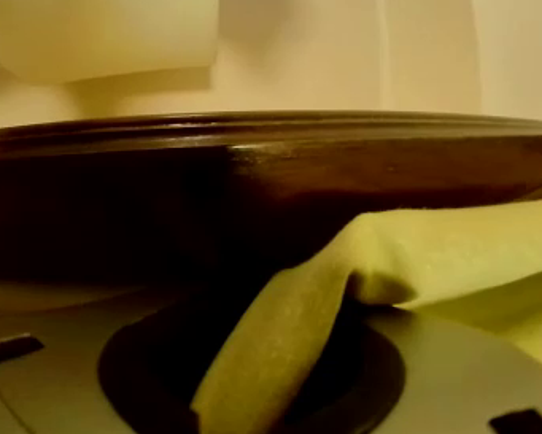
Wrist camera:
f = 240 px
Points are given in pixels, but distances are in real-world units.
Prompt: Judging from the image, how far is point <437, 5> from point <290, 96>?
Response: Approximately 27.5 in.

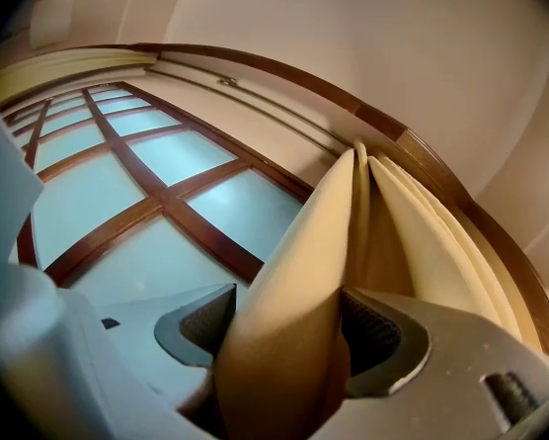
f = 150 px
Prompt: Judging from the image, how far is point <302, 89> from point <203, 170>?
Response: Approximately 20.0 in.

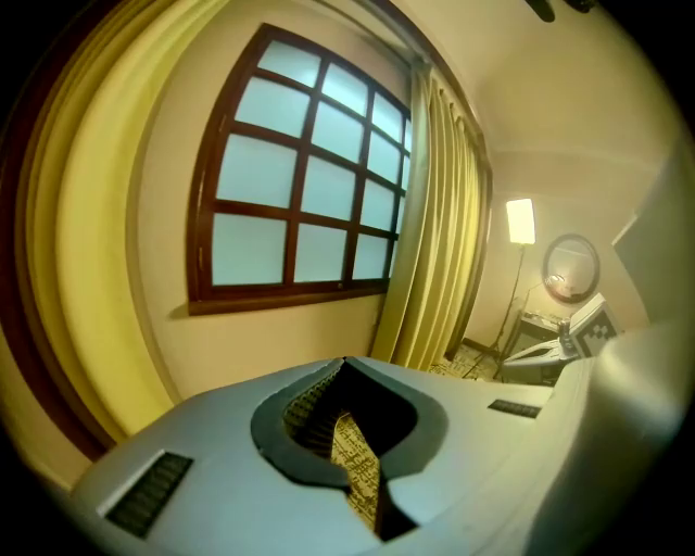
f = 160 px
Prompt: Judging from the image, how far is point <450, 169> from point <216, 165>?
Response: Approximately 48.9 in.

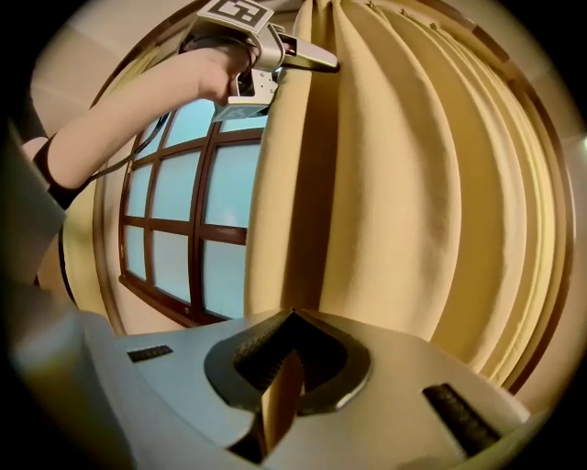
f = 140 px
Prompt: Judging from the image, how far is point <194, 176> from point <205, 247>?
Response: Approximately 8.5 in.

